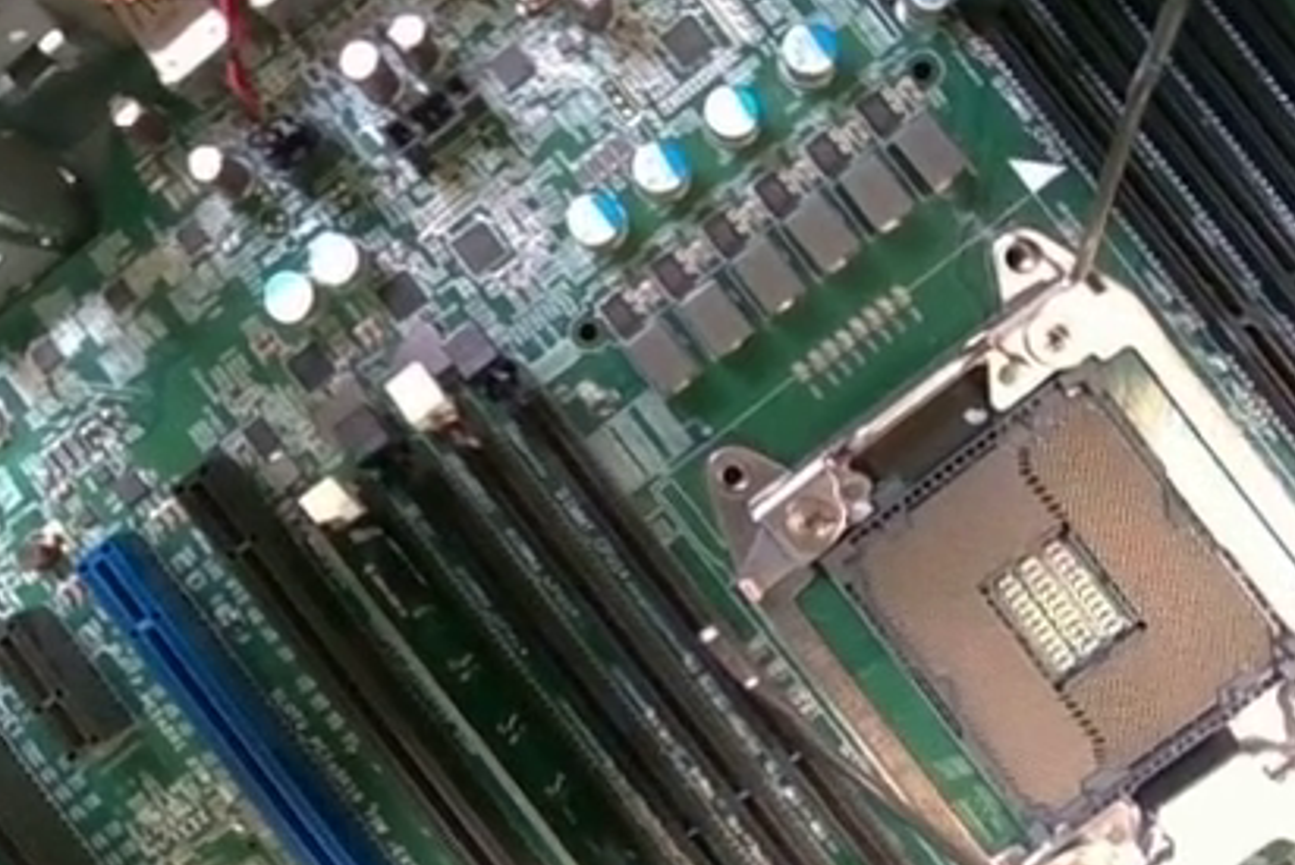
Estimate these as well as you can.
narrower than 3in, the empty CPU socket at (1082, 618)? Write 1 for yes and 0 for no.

1

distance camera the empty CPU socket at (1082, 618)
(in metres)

0.196

